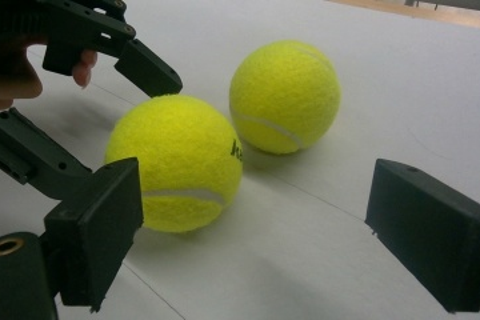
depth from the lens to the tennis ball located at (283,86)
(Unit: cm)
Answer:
15
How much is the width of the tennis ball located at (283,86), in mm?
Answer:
60
